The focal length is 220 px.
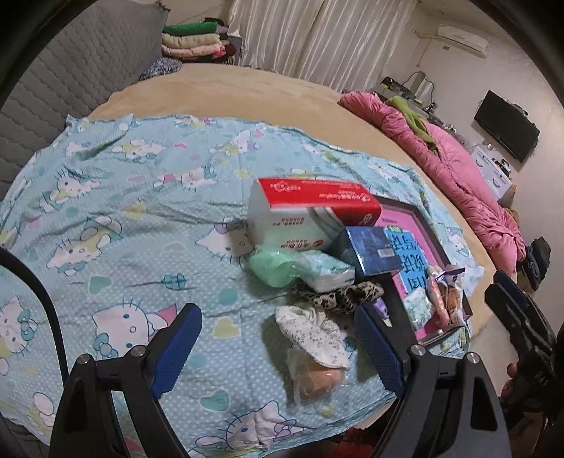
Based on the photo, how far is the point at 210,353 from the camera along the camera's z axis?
0.191m

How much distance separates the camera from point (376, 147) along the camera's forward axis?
0.734 m

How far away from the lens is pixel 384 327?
0.087 metres

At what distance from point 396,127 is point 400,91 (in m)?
2.509

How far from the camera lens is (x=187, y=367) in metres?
0.175

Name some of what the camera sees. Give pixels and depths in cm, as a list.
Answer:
- white tissue pack (329, 273): 22.5 cm
- light-blue cartoon-cat sheet (105, 218): 23.1 cm
- pale floral fabric pouch (312, 333): 18.7 cm
- pale green wrapped roll (271, 269): 23.3 cm

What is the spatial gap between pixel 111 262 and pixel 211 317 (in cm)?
14.2

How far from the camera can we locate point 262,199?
252 millimetres

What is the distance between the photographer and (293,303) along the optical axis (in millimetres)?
256

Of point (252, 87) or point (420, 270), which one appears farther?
point (252, 87)

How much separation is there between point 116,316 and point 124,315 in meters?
0.010

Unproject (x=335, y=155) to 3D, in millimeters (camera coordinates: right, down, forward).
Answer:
(152, -247, 537)

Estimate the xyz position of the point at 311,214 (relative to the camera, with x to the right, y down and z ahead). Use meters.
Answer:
(0.037, -0.037, 0.252)

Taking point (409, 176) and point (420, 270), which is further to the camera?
point (409, 176)

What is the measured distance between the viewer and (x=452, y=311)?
259mm

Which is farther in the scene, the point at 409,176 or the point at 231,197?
the point at 409,176

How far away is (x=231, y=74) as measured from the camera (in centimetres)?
94.8

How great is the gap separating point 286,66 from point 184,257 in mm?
2846
